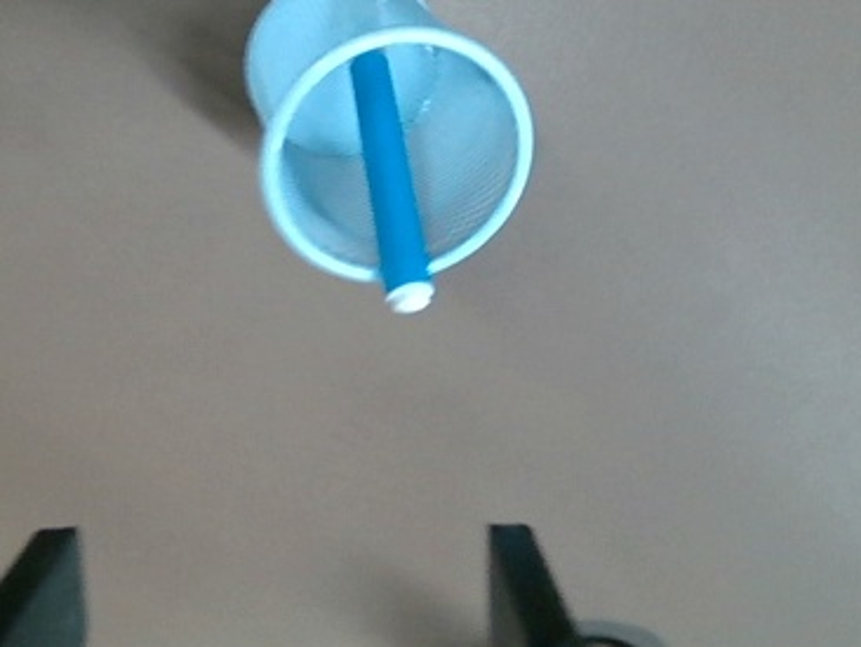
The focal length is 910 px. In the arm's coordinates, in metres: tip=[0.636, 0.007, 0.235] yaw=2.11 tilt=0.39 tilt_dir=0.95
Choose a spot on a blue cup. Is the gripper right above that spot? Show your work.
Blue cup: pixel (396, 158)
Going straight down, the gripper lands at: (217, 118)
Error right in the picture ≈ 0.057 m
Error up in the picture ≈ 0.009 m (as if seen from straight overhead; perspective puts the point's pixel below the landing spot)
Picture right, in the arm's axes = (cos(yaw), sin(yaw)) = (cos(2.11), sin(2.11)) = (-0.513, 0.858)
Picture up, in the arm's axes = (-sin(yaw), cos(yaw)) = (-0.858, -0.513)
Move = error right * picture right + error up * picture up = 0.057 * (-0.513, 0.858) + 0.009 * (-0.858, -0.513) = (-0.037, 0.044) m
Target = tip + move = (0.636, 0.007) + (-0.037, 0.044) = (0.599, 0.051) m
Length of the move = sqrt((-0.037)^2 + 0.044^2) = 0.057 m
Lined up (within 0.02 m)? 0.057 >= 0.02, so no
